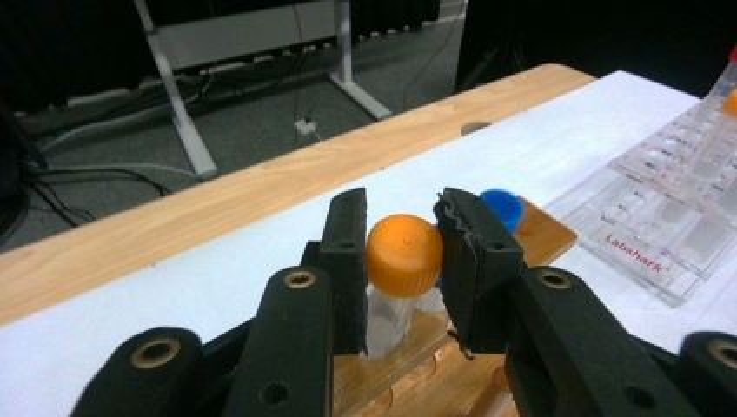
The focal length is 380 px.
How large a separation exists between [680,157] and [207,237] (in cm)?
34.9

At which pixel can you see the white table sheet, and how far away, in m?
[216, 268], 0.266 m

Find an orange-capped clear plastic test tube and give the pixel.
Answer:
(400, 268)

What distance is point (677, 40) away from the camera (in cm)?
88.6

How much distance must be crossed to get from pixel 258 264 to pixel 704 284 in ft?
1.02

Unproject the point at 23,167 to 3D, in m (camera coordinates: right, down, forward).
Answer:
(-1.161, -0.140, 1.261)

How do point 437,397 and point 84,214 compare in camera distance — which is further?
point 84,214

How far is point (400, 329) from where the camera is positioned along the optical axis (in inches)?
4.20

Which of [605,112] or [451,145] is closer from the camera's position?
[451,145]

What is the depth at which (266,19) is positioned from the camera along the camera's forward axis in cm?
147.7

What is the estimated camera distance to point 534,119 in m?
0.42

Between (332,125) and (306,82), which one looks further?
(306,82)

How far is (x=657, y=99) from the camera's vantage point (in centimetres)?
45.2

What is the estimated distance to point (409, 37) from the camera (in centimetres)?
232.4

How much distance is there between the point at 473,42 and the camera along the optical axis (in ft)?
4.58

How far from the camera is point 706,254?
22.0 cm

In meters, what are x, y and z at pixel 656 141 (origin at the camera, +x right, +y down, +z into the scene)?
(0.198, -0.047, 0.258)

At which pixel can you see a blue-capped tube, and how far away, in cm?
[506,207], 13.4 cm

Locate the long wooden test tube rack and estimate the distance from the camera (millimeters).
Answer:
[409,348], 133 millimeters

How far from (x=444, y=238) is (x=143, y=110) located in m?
1.88

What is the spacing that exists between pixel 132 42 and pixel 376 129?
1760mm
